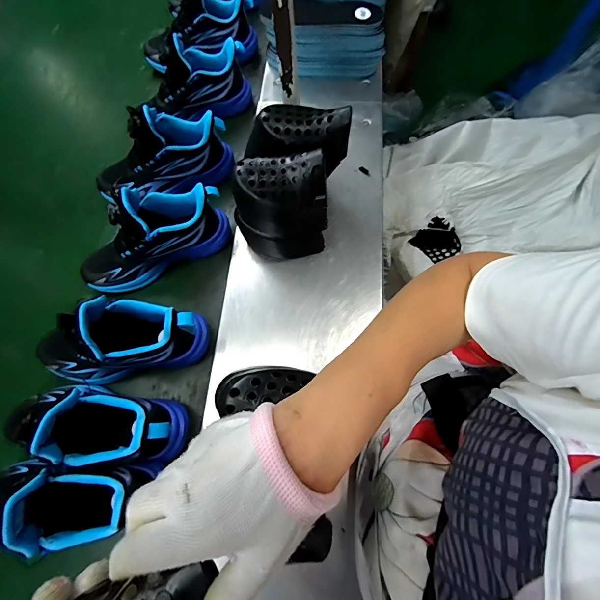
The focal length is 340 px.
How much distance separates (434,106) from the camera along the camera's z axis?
1415 mm

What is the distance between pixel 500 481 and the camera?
0.19 m

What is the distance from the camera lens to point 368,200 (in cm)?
57.9

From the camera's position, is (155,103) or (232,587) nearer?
(232,587)

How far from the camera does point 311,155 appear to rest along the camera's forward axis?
1.364 feet

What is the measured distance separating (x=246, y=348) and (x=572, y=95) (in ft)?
4.63

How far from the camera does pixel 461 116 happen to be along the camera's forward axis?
1.39 metres

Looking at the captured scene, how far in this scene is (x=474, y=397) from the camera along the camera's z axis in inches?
13.20

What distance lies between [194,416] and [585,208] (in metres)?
0.94

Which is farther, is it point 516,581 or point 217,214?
point 217,214

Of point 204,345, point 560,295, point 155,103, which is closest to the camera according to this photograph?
point 560,295

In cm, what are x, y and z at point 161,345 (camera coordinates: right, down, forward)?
(-17.4, 5.7, 43.2)

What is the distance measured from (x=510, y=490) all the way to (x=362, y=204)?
472 millimetres

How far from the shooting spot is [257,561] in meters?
0.18

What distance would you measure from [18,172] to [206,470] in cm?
80.0

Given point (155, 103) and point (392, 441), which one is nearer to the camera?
point (392, 441)

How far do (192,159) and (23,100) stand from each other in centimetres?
47.4

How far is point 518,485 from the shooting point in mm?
180

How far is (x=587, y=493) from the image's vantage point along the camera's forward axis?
154 mm

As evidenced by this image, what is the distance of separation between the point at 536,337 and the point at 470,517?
4.56 inches

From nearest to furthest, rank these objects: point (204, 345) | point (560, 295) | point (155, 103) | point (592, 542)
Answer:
1. point (592, 542)
2. point (560, 295)
3. point (204, 345)
4. point (155, 103)

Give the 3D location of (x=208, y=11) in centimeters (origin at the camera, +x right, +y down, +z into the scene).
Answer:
(-17.9, -56.7, 67.5)

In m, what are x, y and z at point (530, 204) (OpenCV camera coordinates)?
(0.546, -0.227, 0.815)
